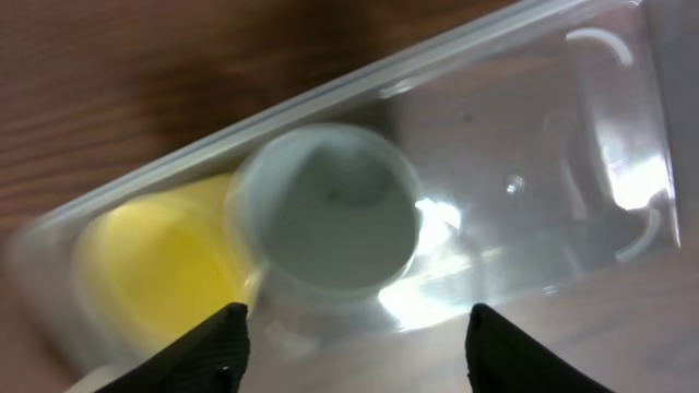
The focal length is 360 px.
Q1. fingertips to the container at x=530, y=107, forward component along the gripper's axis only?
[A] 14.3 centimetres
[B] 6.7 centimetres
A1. A

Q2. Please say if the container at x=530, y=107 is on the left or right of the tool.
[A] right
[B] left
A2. A

